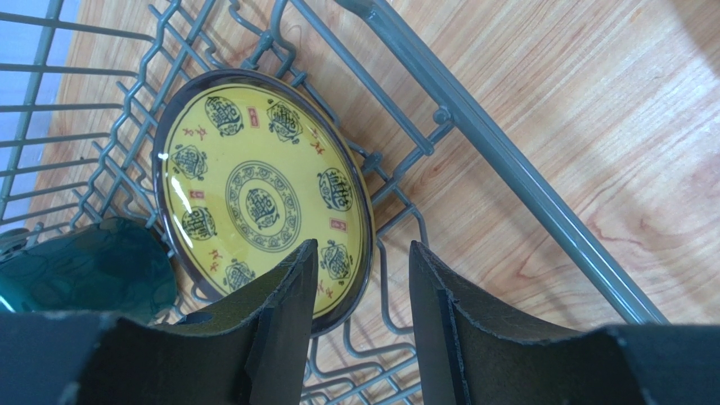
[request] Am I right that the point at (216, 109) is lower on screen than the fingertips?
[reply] no
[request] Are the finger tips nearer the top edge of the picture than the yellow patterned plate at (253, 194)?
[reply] no
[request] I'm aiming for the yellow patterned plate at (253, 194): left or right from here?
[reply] left
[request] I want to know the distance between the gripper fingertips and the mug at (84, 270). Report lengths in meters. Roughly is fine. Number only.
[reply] 0.20
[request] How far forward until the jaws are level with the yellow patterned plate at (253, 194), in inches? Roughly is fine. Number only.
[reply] 2
